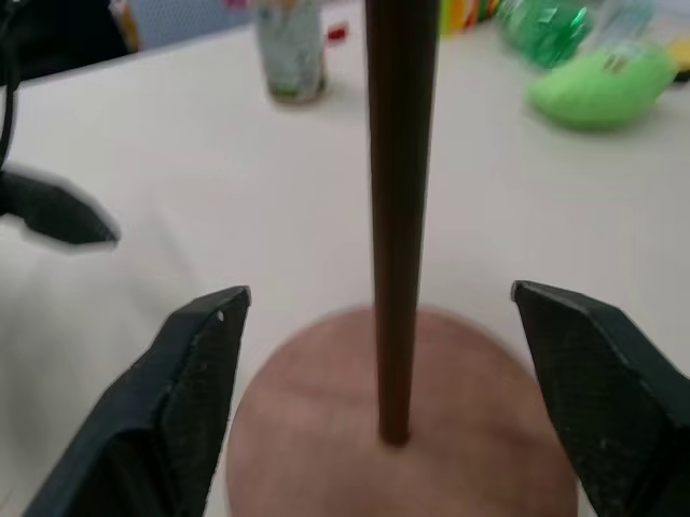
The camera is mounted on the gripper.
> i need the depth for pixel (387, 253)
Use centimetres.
The camera is 8.5 centimetres from pixel (387, 253).
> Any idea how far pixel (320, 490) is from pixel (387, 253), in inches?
Somewhere around 4.9 inches.
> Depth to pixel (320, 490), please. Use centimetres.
The camera is 16.7 centimetres from pixel (320, 490).
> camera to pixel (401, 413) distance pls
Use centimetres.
I'd say 15.0 centimetres.
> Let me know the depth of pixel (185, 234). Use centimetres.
It's 29.7 centimetres away.
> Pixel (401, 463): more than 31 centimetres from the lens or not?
no
